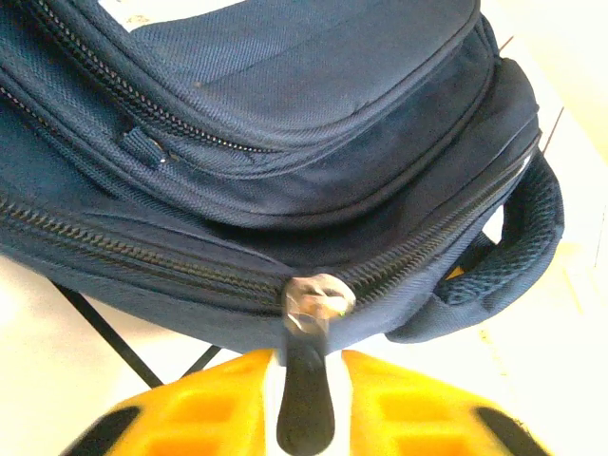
The point at (440, 30) is at a depth of 18.6 centimeters.
The photo places the point at (469, 352) at a depth of 20.3 centimeters.
Of the point at (56, 317) and the point at (246, 314), nearest the camera position is the point at (246, 314).
Between the point at (159, 249) and the point at (58, 430), the one that lies farther from the camera is the point at (58, 430).
The distance between the lens and the point at (97, 30) is 8.3 centimeters.
